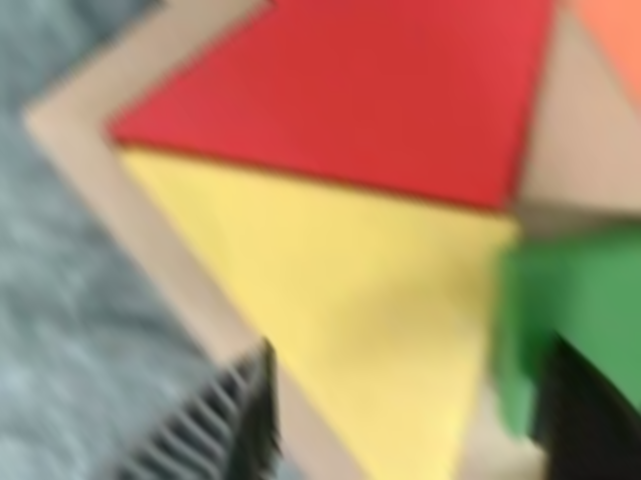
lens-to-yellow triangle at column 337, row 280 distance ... 12.0 centimeters.
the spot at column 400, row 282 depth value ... 12.0 centimeters.
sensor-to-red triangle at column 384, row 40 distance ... 10.8 centimeters.
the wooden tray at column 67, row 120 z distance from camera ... 11.1 centimeters.
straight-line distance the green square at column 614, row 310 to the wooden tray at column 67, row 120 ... 9.1 centimeters.
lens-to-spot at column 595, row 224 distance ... 11.8 centimeters.
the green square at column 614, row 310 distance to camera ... 11.7 centimeters.
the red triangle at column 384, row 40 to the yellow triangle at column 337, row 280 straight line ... 3.9 centimeters.
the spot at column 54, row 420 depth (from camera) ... 13.1 centimeters.
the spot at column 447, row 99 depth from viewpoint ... 11.0 centimeters.
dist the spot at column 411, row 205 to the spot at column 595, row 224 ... 3.1 centimeters.
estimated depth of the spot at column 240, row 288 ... 12.0 centimeters.
